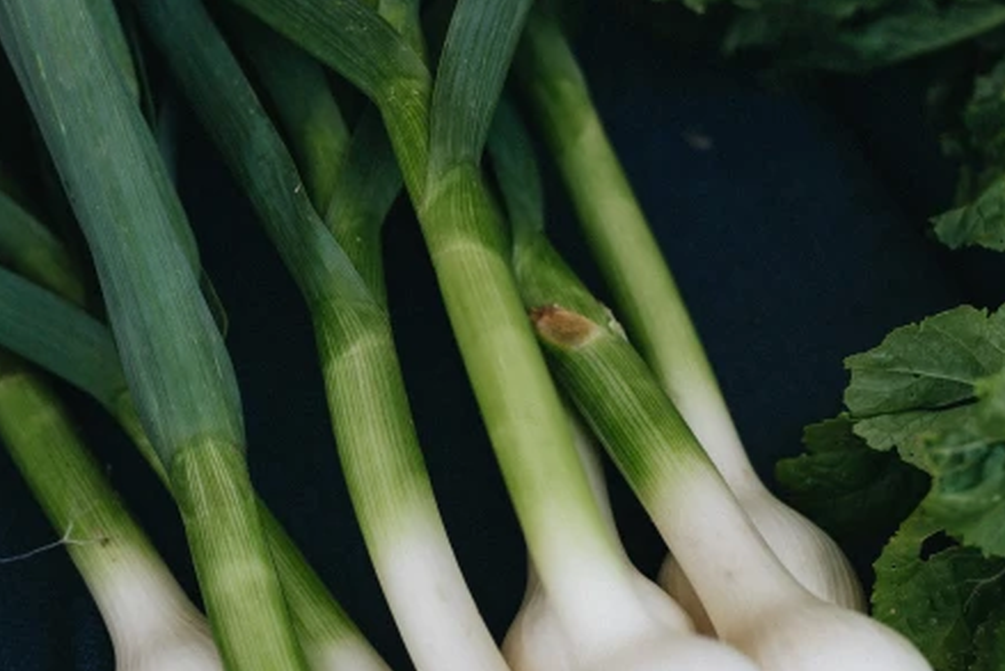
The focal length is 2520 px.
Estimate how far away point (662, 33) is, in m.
0.775
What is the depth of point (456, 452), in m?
0.687
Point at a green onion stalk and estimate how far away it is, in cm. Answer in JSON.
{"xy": [465, 200], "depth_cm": 61.5}
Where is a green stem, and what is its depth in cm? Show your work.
Pixel: (623, 232)
Edges: (532, 17), (738, 484)
Span in pixels = √((738 - 532)² + (484 - 17)²) = 510 px
Physical span ≈ 13.3 cm
Distance from the camera = focal length · physical span / span in pixels = 2520 · 13.3 / 510 = 65.7 cm
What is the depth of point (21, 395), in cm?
65.1
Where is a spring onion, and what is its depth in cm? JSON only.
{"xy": [408, 546], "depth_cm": 57.8}
